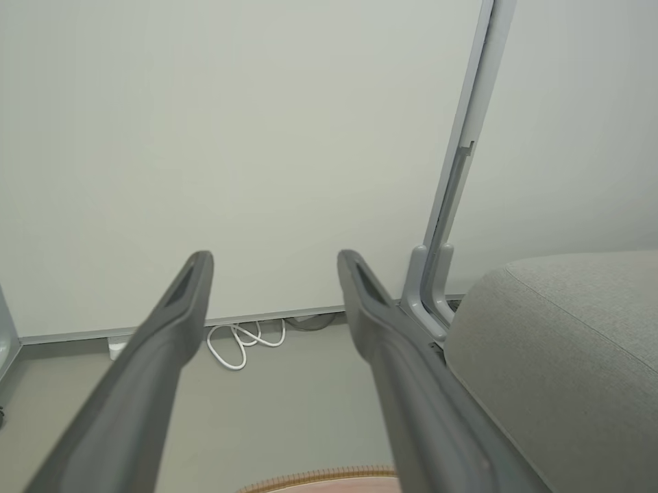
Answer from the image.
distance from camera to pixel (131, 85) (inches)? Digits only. 20.2
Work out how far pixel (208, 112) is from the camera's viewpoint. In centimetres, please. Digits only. 57.5
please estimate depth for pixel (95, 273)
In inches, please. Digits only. 24.7
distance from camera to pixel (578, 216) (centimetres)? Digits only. 103.1
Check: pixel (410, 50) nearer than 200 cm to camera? yes
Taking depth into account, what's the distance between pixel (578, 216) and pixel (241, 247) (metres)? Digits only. 0.960
